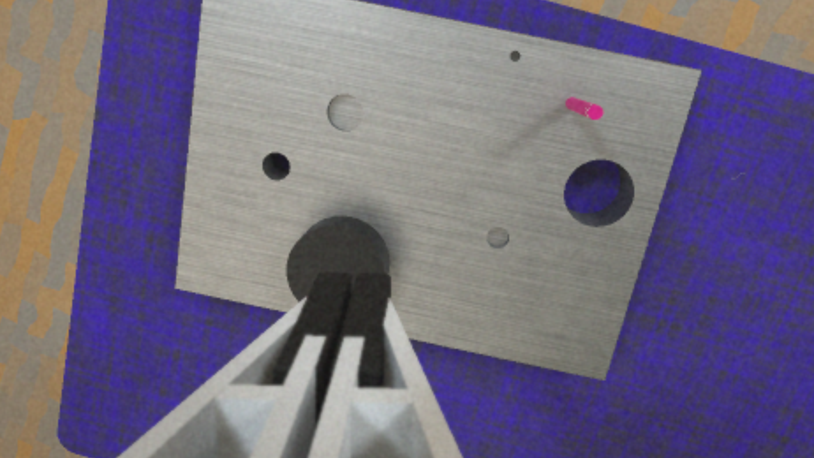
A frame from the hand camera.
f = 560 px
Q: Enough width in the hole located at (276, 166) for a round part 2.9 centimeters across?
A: no
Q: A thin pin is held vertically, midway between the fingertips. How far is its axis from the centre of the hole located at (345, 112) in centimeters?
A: 4.2 centimeters
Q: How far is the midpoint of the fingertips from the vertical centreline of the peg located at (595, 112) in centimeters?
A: 7.5 centimeters
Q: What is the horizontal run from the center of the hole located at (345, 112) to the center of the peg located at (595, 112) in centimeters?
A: 10.0 centimeters
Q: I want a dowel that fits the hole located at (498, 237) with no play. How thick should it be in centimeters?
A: 1.0 centimeters
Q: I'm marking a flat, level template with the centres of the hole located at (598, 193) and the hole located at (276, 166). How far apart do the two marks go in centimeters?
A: 14.8 centimeters
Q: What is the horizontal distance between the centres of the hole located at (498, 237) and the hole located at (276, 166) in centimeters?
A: 10.8 centimeters
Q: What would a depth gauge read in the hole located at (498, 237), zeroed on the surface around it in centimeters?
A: 0.4 centimeters
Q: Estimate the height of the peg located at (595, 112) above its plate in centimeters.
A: 4.6 centimeters
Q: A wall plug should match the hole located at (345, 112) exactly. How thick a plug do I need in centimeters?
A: 1.7 centimeters
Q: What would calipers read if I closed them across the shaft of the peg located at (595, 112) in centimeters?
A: 0.5 centimeters
